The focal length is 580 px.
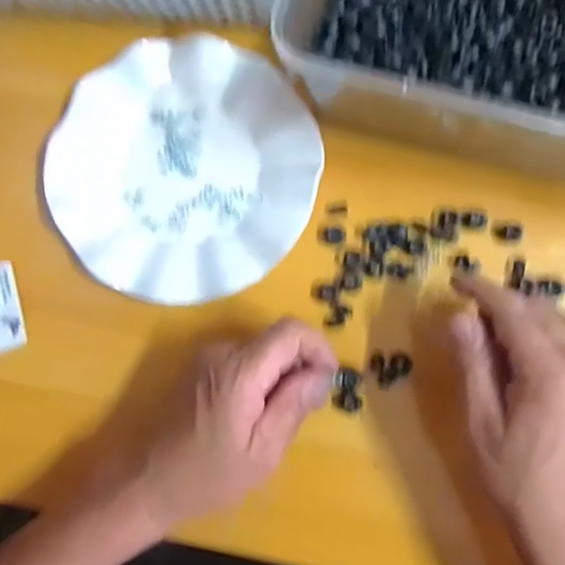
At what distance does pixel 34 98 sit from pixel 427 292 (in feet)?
1.08

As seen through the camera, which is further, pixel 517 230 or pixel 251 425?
pixel 517 230

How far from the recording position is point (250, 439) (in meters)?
0.33

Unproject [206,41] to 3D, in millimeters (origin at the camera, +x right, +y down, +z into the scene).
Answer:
(-55, -174, 399)

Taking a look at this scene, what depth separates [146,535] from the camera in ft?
1.11

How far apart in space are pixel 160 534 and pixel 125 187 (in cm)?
22.3

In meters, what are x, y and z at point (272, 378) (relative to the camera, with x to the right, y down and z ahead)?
(-0.005, 0.051, 0.338)

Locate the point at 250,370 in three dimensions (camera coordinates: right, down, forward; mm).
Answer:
(-18, 46, 330)

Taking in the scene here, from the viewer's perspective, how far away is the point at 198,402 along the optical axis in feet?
1.09

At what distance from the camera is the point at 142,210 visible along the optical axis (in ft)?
1.38

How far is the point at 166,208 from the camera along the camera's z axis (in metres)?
0.42

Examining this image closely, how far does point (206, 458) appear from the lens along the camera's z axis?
327 millimetres

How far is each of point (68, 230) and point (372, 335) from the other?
222 millimetres

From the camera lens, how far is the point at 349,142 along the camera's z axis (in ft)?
1.32

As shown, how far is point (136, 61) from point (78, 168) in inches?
3.47

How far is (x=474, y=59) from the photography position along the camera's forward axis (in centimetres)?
36.4

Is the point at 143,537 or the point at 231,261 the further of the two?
the point at 231,261

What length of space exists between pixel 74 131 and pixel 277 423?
24.3 centimetres

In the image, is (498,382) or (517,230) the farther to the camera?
(517,230)

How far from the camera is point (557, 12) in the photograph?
401mm

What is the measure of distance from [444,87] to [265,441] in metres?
0.23
